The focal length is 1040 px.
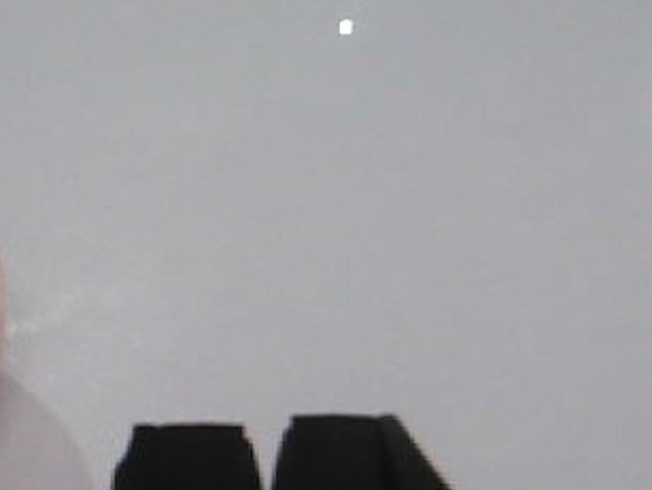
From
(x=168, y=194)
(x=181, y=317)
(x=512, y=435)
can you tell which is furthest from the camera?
(x=168, y=194)

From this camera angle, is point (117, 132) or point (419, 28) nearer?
point (117, 132)

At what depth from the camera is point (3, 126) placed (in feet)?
1.43

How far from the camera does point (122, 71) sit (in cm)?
46.1

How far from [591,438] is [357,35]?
0.22 m

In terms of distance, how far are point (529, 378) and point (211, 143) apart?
0.16 m

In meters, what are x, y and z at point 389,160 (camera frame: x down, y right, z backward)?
(-0.034, 0.025, -0.421)

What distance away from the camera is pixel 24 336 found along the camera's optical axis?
1.183ft

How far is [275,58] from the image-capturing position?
466mm

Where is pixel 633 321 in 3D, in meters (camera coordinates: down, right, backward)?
(0.026, 0.104, -0.366)

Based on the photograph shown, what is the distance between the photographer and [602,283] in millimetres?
378

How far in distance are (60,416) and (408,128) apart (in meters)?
0.19

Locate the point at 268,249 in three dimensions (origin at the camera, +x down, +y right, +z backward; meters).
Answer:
(0.002, -0.021, -0.388)

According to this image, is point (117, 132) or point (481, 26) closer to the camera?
point (117, 132)

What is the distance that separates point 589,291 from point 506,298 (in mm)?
29

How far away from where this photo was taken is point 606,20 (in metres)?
0.48

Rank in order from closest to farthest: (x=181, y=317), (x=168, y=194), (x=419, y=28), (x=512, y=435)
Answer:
(x=512, y=435)
(x=181, y=317)
(x=168, y=194)
(x=419, y=28)

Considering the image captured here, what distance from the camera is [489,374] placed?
35.1 cm

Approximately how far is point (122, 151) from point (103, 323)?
0.296ft

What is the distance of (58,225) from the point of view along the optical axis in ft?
1.30

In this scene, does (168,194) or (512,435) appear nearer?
(512,435)

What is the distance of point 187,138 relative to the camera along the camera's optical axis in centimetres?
43.0

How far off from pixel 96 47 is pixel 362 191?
153mm
